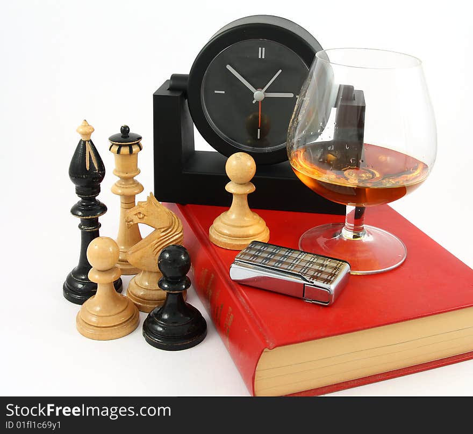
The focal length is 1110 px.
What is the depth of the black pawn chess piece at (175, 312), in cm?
55.7
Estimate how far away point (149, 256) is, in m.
0.579
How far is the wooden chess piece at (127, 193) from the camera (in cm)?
61.1
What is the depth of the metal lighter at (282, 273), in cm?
55.0
